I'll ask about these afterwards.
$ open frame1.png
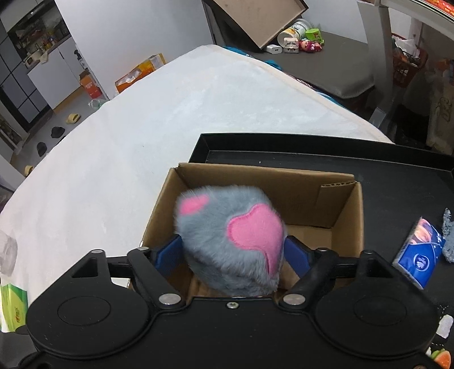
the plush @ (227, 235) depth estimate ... 125 mm
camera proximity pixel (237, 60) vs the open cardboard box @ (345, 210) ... the open cardboard box @ (345, 210)
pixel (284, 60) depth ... 479 mm
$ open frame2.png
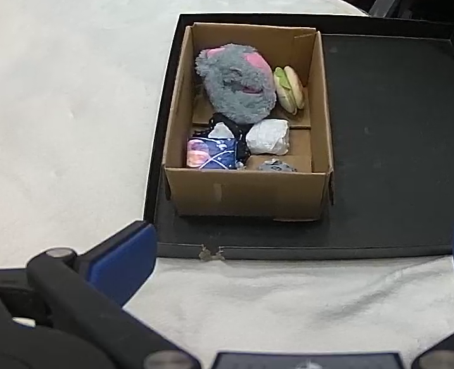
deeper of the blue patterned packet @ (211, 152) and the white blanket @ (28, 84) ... the white blanket
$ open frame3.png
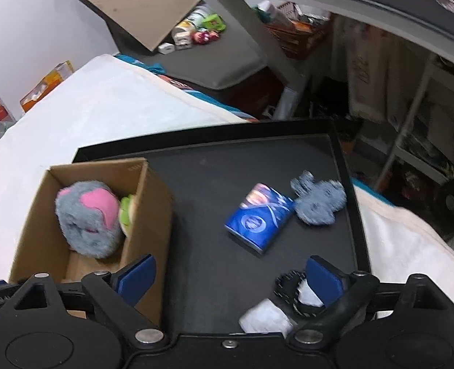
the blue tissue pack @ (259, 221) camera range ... 298 mm
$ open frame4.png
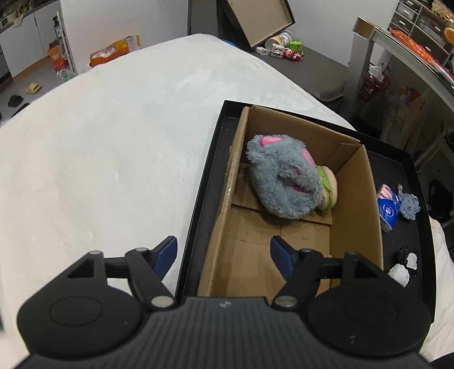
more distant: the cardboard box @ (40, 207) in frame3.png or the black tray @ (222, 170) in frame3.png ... the black tray
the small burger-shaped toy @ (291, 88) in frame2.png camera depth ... 519 mm
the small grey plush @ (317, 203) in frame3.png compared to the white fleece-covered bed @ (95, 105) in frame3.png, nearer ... the small grey plush
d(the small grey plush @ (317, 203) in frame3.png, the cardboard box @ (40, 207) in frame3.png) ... 334 mm
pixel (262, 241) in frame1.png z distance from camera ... 127 mm
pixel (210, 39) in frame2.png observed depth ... 528 mm
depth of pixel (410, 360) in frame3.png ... 39 mm
